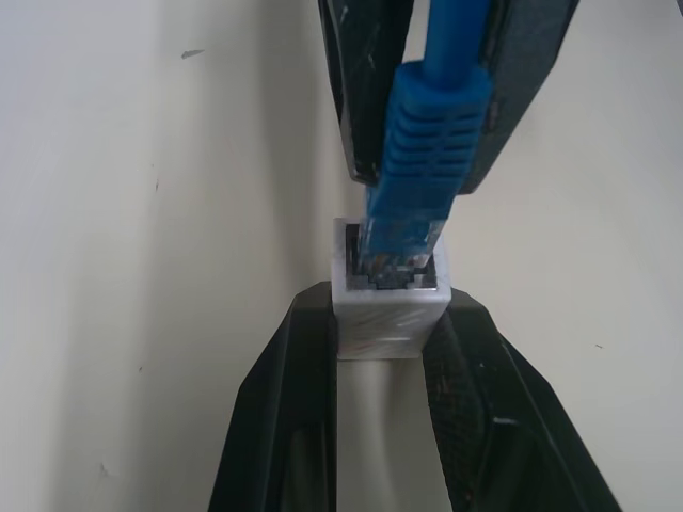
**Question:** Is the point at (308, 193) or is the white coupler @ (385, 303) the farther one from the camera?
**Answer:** The point at (308, 193)

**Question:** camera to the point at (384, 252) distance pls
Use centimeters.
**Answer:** 6.7 centimeters

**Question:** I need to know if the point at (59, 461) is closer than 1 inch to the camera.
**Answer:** Nope

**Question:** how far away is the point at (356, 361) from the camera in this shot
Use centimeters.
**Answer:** 9.5 centimeters

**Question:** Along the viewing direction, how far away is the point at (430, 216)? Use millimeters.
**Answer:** 62 millimeters

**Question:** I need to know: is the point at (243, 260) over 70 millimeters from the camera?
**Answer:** Yep

